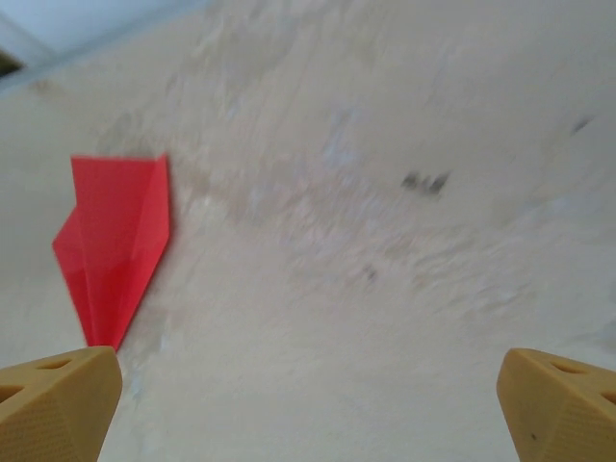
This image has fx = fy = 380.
Looking at the gripper, is the paper plane off to its left or its right? Return JSON.
Answer:
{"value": "left"}
How far must I push the gripper forward so the fingertips line up with the paper plane in millimeters? Return JSON.
Answer:
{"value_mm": 227}
